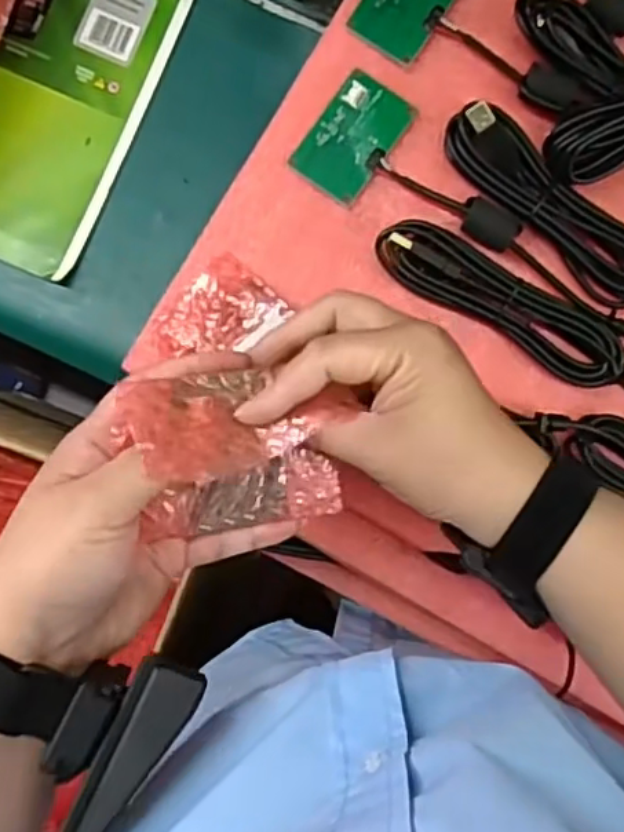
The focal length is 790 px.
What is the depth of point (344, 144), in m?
0.460
